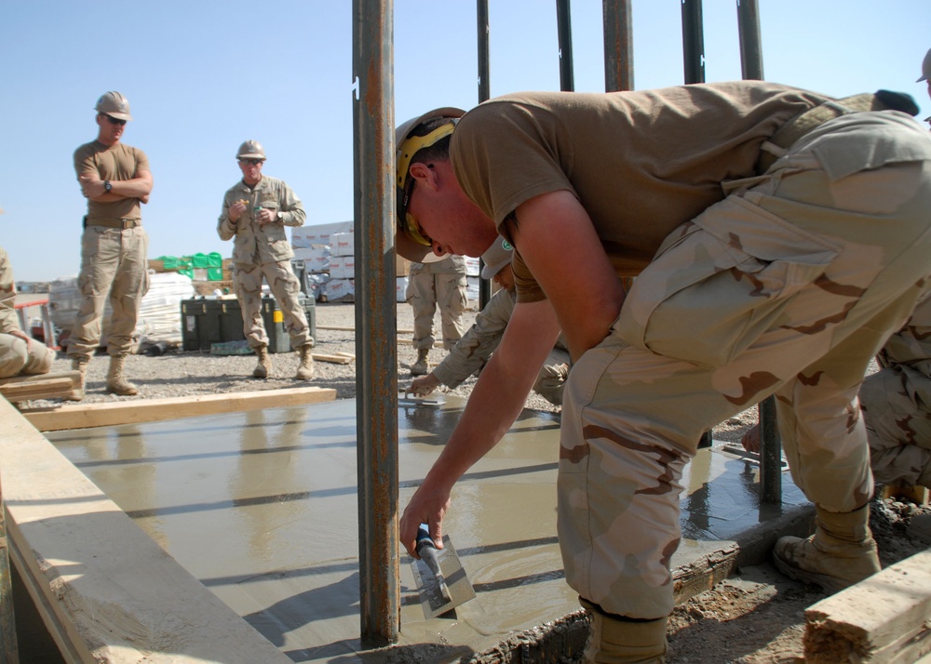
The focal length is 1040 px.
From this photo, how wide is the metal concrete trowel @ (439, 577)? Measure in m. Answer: about 0.115 meters
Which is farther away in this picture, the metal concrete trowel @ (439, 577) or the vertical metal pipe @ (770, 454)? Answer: the vertical metal pipe
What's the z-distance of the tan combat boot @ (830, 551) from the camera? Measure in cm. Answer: about 270.5 centimeters
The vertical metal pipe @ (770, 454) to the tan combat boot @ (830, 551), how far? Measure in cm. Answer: about 50.6 centimeters
